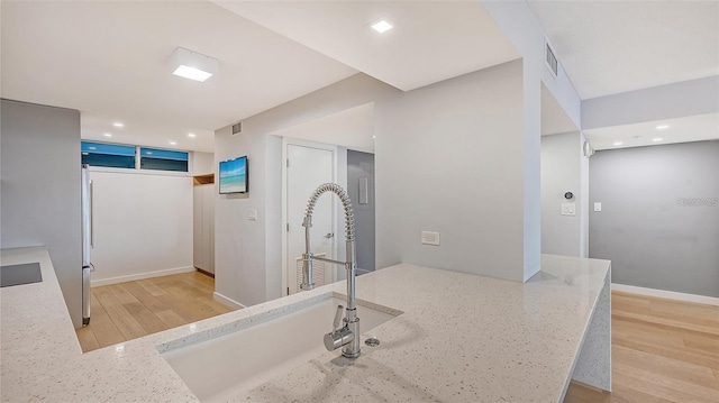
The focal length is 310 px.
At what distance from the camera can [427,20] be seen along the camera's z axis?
4.43ft

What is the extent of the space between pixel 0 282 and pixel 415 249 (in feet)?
7.87

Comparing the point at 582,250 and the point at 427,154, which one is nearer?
the point at 427,154

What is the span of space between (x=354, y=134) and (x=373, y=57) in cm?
181

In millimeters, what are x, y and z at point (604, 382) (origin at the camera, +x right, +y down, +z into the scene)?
(1713, 1262, 2150)

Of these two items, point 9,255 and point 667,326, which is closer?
point 9,255

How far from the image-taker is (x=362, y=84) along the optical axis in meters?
2.49

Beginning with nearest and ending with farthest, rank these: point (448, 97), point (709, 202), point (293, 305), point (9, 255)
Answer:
point (293, 305), point (448, 97), point (9, 255), point (709, 202)

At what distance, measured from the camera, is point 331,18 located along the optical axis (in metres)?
1.35

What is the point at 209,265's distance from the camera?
18.3 feet

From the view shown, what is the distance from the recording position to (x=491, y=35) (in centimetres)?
147

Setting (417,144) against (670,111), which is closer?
(417,144)

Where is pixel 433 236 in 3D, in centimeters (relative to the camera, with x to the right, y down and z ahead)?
(49, 23, 207)

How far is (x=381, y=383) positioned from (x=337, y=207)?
3.52 meters

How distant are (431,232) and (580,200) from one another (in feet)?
7.55

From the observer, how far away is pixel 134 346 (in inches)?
37.8

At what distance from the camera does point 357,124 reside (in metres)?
3.04

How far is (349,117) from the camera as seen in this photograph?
9.20 feet

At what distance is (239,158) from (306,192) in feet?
2.95

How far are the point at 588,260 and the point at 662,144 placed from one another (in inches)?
124

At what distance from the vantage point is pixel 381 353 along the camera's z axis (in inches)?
37.2

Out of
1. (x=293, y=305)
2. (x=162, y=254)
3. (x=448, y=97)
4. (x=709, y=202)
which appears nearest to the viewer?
(x=293, y=305)

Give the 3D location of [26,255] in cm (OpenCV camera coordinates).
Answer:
(-280, 45, 259)
